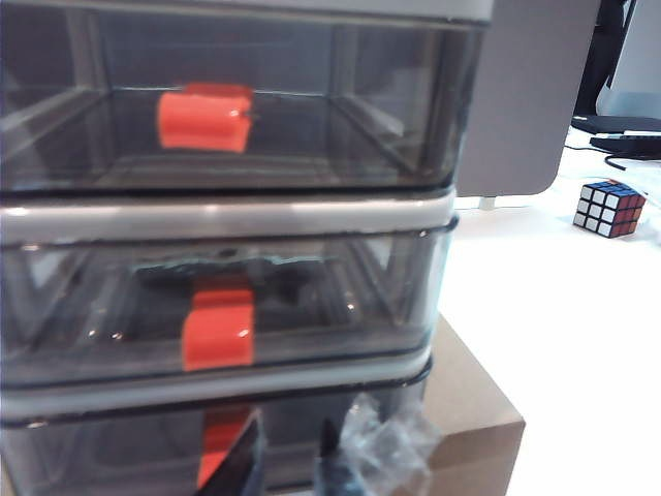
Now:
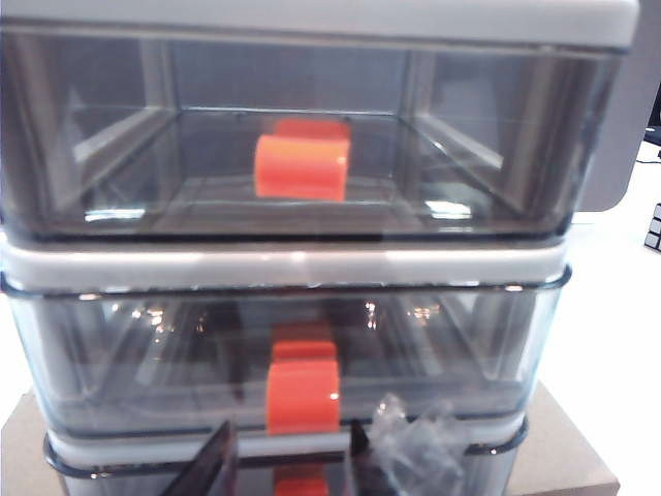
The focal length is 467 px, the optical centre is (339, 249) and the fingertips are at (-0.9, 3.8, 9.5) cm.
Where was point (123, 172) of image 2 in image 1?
[50, 141]
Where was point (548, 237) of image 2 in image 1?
[434, 189]
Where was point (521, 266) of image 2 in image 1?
[410, 213]
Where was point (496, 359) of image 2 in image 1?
[401, 301]
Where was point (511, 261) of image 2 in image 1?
[401, 210]
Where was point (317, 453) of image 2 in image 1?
[239, 395]
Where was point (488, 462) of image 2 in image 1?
[400, 394]
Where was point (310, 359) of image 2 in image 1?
[227, 305]
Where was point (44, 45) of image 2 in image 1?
out of view
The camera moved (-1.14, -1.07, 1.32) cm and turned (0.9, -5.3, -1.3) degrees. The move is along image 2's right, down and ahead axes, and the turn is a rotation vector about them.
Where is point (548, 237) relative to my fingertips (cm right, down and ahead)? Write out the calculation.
Same point in image 1: (434, 189)
Lens distortion: small
With the camera's turn undone = (434, 189) rotated by (-0.9, 5.3, 1.3) degrees = (481, 198)
Disparity in x = 481 - 548 = -67 px
Pixels from centre = 481 - 339 = 142 px
Depth = (focal length * move right - pixels from centre * move ahead) / disparity = (467 * (-1.14) - 142 * 1.32) / (-67) = (-532.38 - 187.44) / (-67) = -719.82 / (-67) = 10.7 cm
Right of the camera = (x - centre x) * depth / focal length = (548 - 339) * 10.7 / 467 = 4.8 cm
Down from the camera = (y - centre y) * depth / focal length = (237 - 249) * 10.7 / 467 = -0.3 cm
Offset = (right, down, depth) - fingertips = (4.8, -0.3, 10.7) - (-0.9, 3.8, 9.5) = (5.7, -4.1, 1.2) cm
Between the fingers? no
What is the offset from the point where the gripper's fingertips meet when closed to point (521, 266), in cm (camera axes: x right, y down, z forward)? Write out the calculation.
Same point in image 1: (410, 213)
Lens distortion: small
With the camera's turn undone = (410, 213) rotated by (-0.9, 5.3, 1.3) degrees = (456, 222)
Disparity in x = 456 - 521 = -65 px
Pixels from centre = 456 - 339 = 117 px
Depth = (focal length * move right - pixels from centre * move ahead) / disparity = (467 * (-1.14) - 117 * 1.32) / (-65) = (-532.38 - 154.44) / (-65) = -686.82 / (-65) = 10.6 cm
Right of the camera = (x - centre x) * depth / focal length = (521 - 339) * 10.6 / 467 = 4.1 cm
Down from the camera = (y - centre y) * depth / focal length = (266 - 249) * 10.6 / 467 = 0.4 cm
Offset = (right, down, depth) - fingertips = (4.1, 0.4, 10.6) - (-0.9, 3.8, 9.5) = (5.0, -3.4, 1.1) cm
Between the fingers? no
